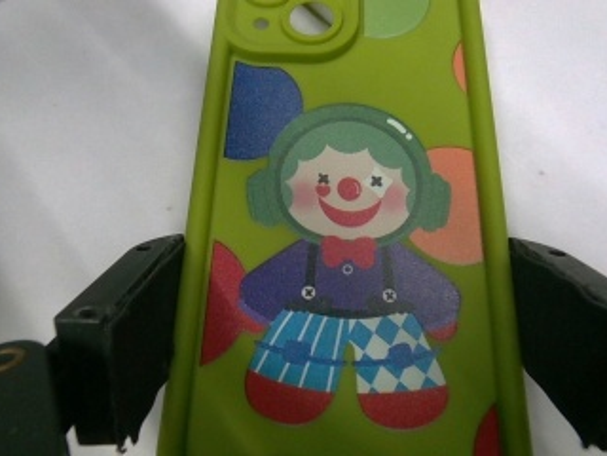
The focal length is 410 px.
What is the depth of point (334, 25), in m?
0.102
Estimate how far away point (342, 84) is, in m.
0.098
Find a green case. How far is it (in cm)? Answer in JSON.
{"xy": [348, 352], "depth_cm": 7.8}
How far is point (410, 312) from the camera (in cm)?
8.1
